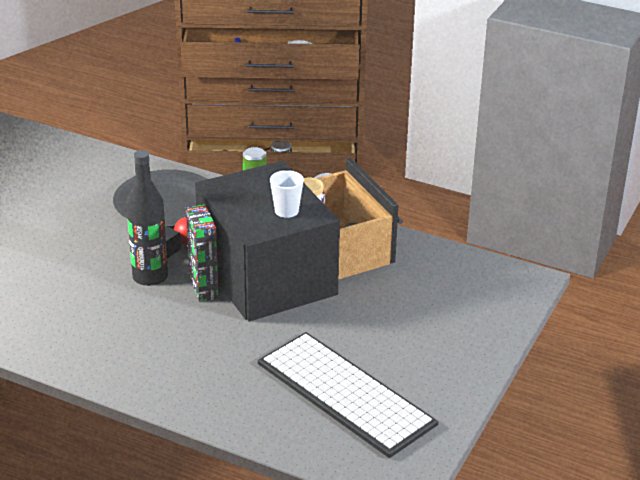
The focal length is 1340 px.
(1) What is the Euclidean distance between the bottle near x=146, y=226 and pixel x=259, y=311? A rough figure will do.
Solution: I get 1 foot.
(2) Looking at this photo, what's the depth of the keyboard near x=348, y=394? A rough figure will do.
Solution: 8 feet, roughly.
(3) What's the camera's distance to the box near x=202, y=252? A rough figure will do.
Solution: That's 9 feet.
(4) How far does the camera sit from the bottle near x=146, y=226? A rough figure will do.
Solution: I'd say 9 feet.
